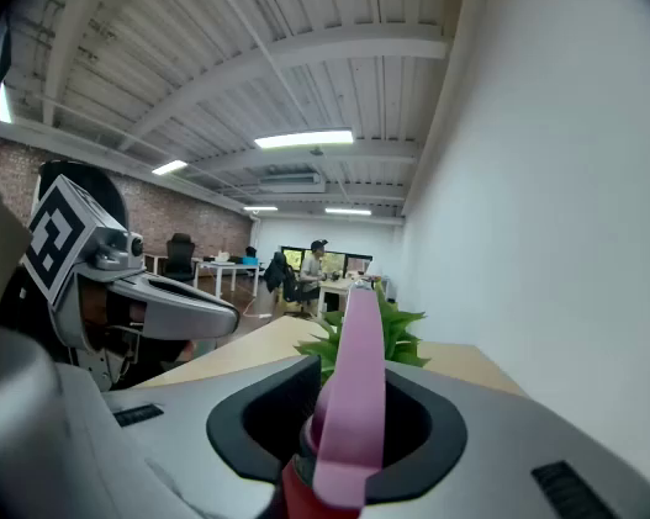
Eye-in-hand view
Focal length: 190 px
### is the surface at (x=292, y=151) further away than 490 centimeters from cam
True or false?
false

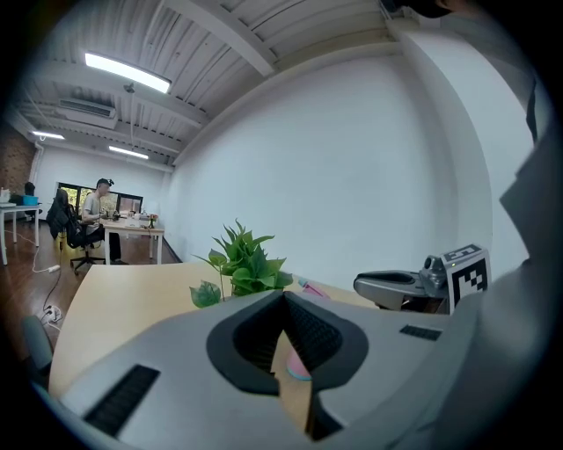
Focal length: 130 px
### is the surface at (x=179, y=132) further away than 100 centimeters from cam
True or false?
true

